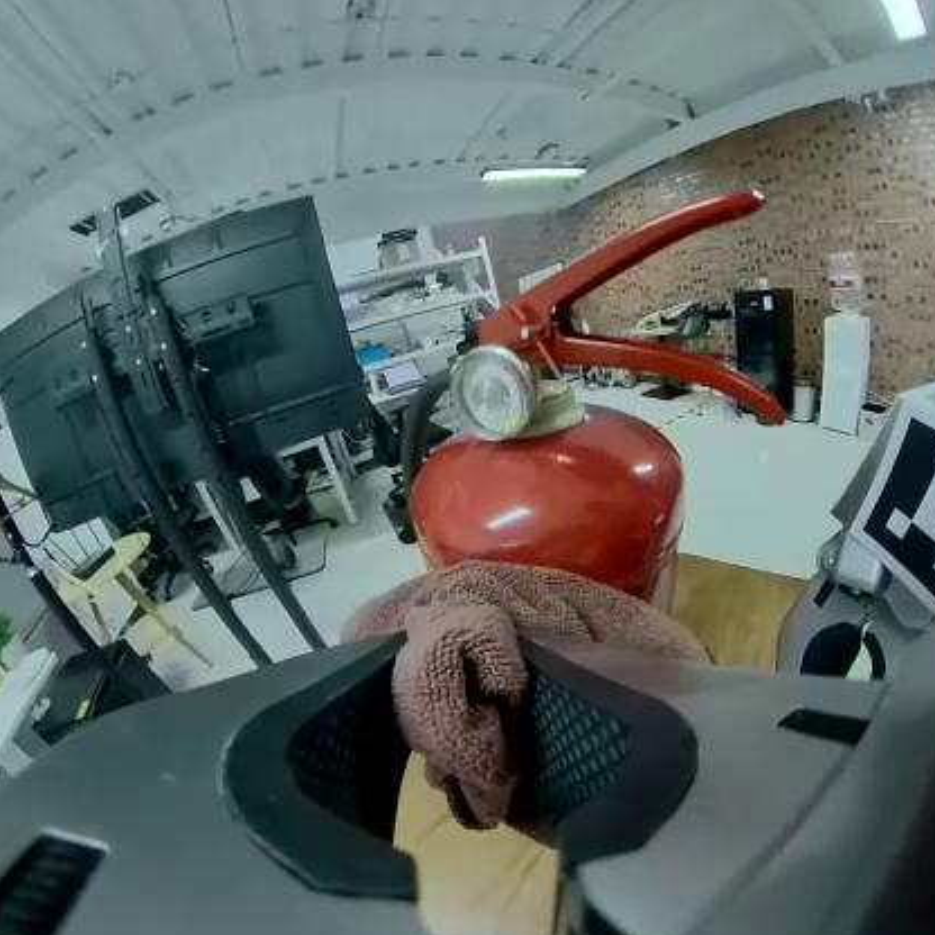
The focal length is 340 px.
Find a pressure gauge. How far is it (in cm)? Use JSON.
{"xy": [495, 392], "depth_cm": 12.0}
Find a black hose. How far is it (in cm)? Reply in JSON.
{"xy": [414, 421], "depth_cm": 19.8}
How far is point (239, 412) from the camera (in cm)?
86.9
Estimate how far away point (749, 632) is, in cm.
34.5
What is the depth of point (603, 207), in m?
3.452
